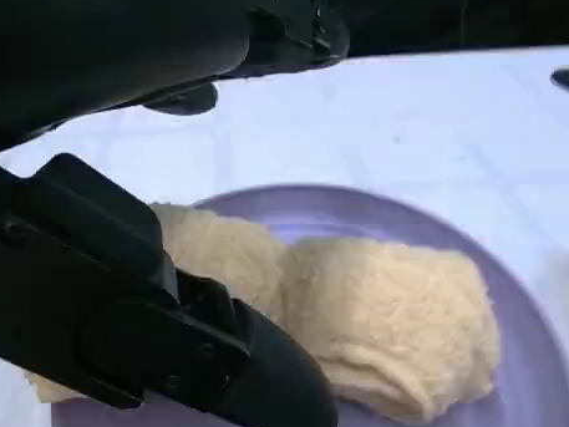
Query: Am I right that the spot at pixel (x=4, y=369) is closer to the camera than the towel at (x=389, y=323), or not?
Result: No
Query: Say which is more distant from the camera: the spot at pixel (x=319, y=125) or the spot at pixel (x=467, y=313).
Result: The spot at pixel (x=319, y=125)
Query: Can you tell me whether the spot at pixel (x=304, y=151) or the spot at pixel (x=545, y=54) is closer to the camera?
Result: The spot at pixel (x=304, y=151)
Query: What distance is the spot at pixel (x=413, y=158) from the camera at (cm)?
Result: About 33.2cm
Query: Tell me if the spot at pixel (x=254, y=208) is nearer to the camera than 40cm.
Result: Yes
